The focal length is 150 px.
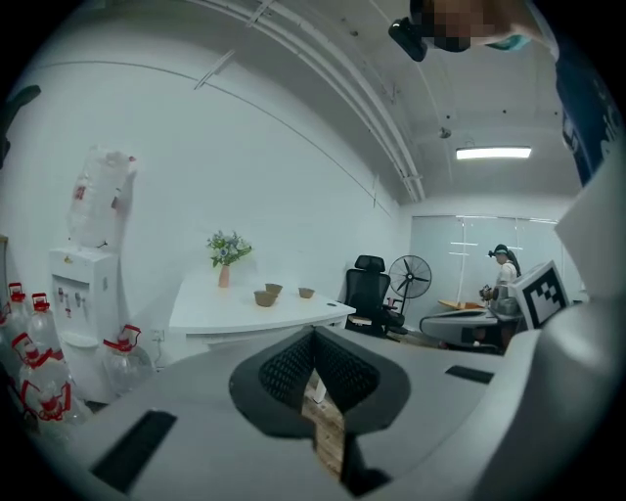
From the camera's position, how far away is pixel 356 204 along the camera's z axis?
1866 millimetres

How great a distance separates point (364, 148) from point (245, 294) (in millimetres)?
2541

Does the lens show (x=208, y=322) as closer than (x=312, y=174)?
Yes

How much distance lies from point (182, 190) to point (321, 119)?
159.6 cm

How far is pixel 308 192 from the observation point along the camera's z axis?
1322mm

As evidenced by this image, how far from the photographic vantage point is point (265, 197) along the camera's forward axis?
3.452 feet

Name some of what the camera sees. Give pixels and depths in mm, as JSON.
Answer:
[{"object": "bowls", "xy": [263, 297], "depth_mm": 644}]

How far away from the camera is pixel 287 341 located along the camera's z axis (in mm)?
80

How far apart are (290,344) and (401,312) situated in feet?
10.505

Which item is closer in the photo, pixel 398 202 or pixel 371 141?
pixel 371 141

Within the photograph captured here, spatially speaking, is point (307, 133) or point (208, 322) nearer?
point (208, 322)

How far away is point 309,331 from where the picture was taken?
0.322ft

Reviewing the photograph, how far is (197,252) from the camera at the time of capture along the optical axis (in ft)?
2.540

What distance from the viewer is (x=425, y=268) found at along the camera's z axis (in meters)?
2.313

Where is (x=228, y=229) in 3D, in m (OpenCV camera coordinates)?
(-0.560, -0.149, 0.895)

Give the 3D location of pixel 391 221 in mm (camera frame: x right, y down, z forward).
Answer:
(1609, -620, 2777)

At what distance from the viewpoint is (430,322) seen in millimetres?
149

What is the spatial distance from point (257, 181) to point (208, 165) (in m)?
0.358
